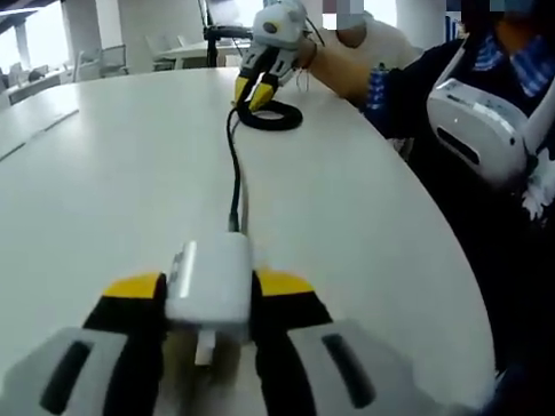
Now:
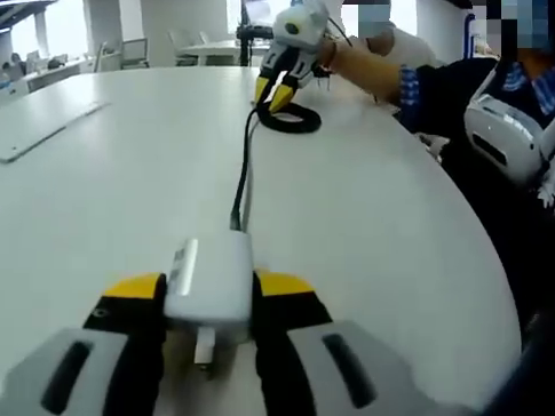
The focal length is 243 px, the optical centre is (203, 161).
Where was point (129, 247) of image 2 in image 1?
[44, 250]
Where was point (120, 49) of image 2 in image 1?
[99, 57]
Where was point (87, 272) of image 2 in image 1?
[12, 270]
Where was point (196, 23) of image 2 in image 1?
[172, 26]
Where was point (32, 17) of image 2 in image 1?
[13, 29]
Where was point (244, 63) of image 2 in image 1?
[213, 63]
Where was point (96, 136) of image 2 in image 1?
[47, 150]
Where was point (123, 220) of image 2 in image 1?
[45, 226]
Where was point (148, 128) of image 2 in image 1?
[91, 140]
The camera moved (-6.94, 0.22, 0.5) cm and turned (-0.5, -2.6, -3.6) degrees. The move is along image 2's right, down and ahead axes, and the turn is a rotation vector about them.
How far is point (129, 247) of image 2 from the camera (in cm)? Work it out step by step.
Same point in image 1: (44, 250)
Lens distortion: too large to triangulate
Depth by eye ≈ 14.8 cm
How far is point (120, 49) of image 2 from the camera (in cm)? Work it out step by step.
Same point in image 1: (99, 57)
Lens distortion: too large to triangulate
Depth by eye ≈ 350.2 cm
